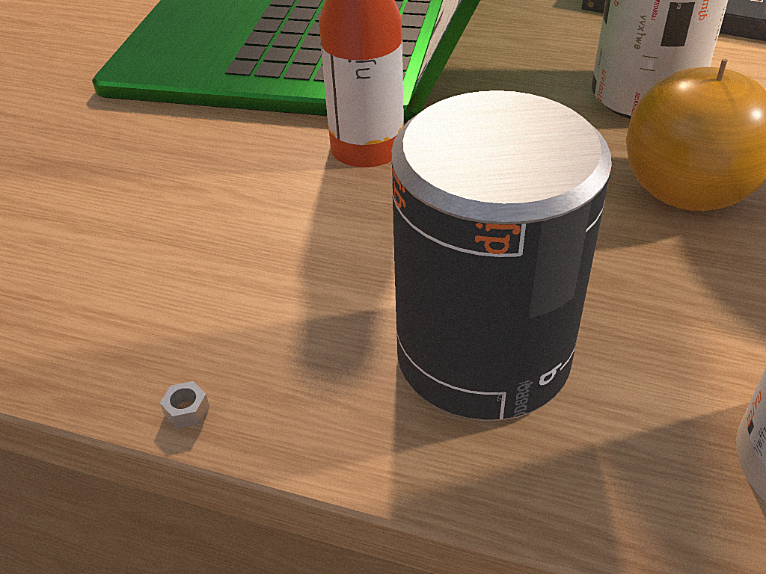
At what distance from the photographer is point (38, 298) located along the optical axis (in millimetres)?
385

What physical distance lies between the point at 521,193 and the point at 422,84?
0.737 ft

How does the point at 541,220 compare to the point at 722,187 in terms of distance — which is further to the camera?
the point at 722,187

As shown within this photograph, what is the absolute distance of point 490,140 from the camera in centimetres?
27.5

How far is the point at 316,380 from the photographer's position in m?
0.344

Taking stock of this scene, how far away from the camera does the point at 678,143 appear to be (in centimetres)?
37.6

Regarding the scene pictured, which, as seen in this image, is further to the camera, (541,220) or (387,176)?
(387,176)

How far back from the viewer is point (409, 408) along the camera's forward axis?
0.332 meters

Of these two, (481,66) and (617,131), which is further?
(481,66)

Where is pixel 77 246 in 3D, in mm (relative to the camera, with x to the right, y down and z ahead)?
(-154, -21, 412)

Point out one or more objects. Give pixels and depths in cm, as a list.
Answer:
- nut (182, 396): 33.6 cm

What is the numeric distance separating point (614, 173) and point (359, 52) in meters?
0.152

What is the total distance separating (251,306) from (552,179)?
0.559 ft

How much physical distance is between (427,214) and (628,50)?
245 millimetres

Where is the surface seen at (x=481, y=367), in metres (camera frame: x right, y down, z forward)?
(0.036, 0.030, 0.299)

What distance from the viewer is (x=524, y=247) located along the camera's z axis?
10.16 inches

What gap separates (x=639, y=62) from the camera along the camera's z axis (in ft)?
1.467

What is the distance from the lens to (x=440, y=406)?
325 mm
